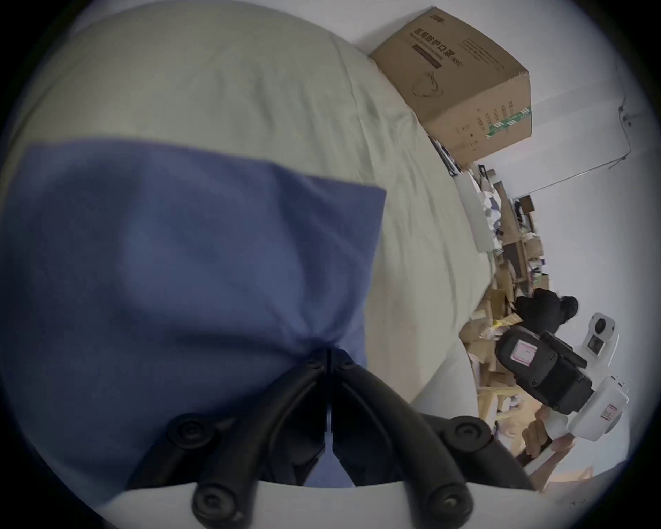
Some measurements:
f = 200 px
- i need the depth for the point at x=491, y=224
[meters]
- 0.550 meters
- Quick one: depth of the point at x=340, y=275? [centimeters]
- 14.8 centimeters
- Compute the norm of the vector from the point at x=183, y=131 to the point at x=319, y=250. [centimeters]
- 13.5 centimeters
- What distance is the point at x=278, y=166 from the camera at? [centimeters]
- 13.5 centimeters
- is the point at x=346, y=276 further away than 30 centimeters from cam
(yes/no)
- no
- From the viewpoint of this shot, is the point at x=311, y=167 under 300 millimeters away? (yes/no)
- yes
